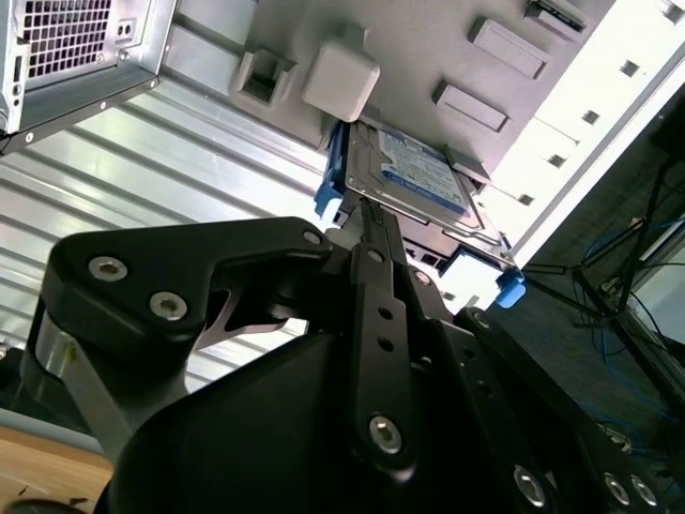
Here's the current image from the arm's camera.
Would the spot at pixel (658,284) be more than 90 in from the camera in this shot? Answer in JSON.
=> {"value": false}
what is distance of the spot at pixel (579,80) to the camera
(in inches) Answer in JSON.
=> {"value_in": 12.3}
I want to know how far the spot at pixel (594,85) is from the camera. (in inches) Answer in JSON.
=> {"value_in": 12.4}
